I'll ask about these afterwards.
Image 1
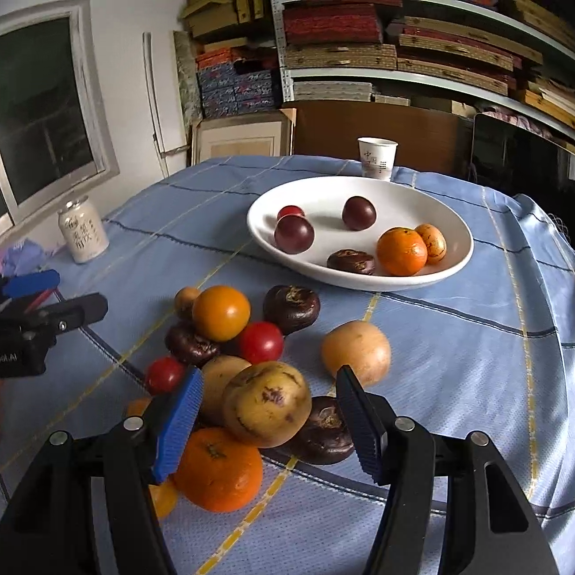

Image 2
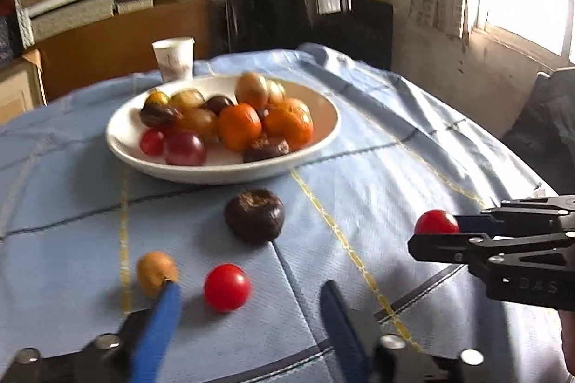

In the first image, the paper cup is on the right.
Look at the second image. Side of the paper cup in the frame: left.
